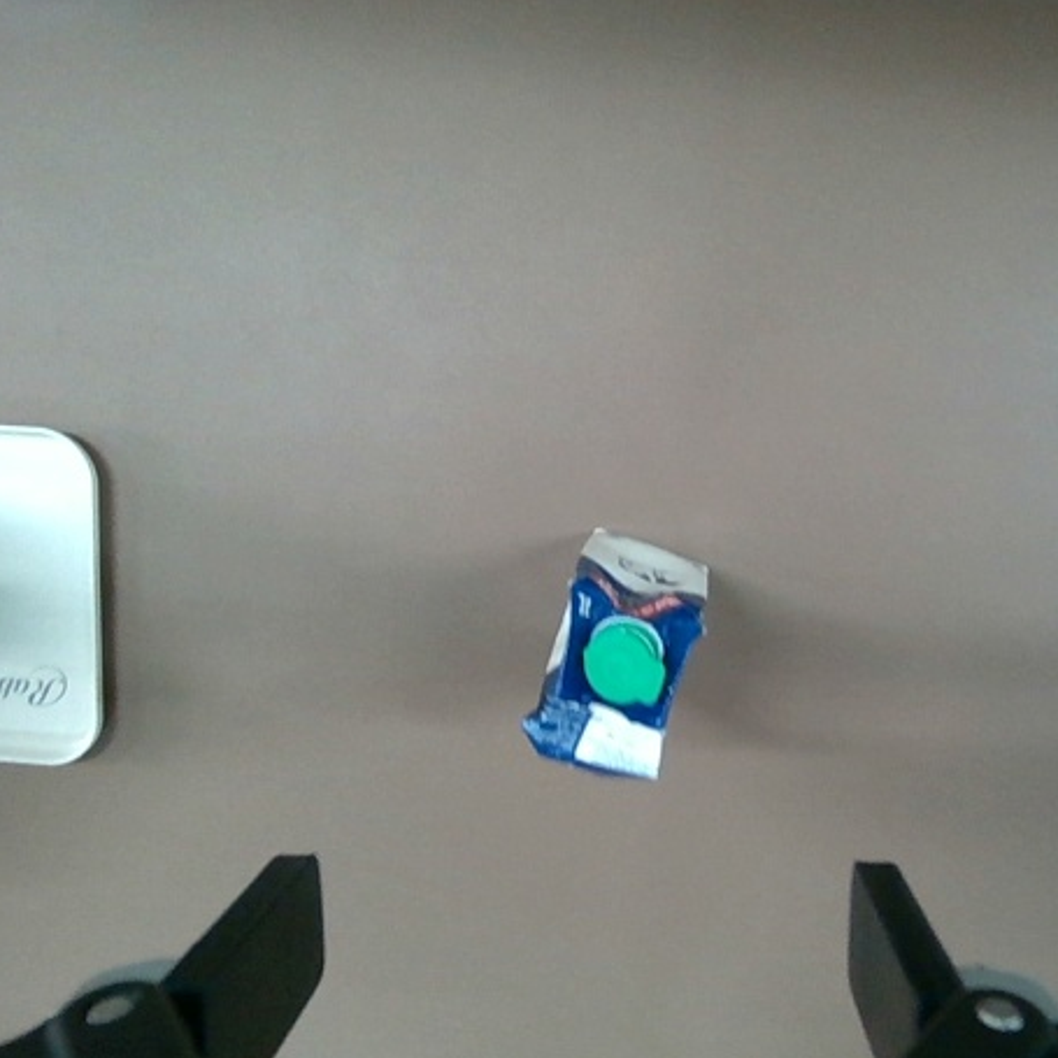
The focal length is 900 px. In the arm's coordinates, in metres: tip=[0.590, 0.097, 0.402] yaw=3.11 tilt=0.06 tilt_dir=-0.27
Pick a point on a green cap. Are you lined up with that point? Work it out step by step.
Green cap: at (626, 652)
Going straight down, the gripper lands at: (651, 652)
Gap right in the picture ~ -0.010 m
Gap up in the picture ~ 0.000 m
Picture right, in the arm's axes = (cos(yaw), sin(yaw)) = (cos(3.11), sin(3.11)) = (-1.000, 0.032)
Picture up, in the arm's axes = (-sin(yaw), cos(yaw)) = (-0.032, -1.000)
Move = gap right * picture right + gap up * picture up = -0.010 * (-1.000, 0.032) + 0.000 * (-0.032, -1.000) = (0.010, 0.000) m
New position = tip + move = (0.590, 0.097) + (0.010, 0.000) = (0.600, 0.097) m
Distance to move = sqrt(0.010**2 + 0.000**2) = 0.010 m
Lined up (within 0.02 m)? 0.010 < 0.02, so yes
